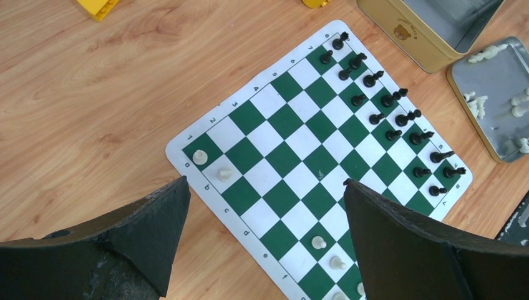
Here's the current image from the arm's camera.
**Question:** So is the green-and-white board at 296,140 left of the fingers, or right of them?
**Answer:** right

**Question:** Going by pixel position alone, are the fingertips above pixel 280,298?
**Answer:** yes

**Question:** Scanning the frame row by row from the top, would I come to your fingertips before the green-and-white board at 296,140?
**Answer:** no

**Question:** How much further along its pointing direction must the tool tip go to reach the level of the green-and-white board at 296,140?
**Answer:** 16.6cm

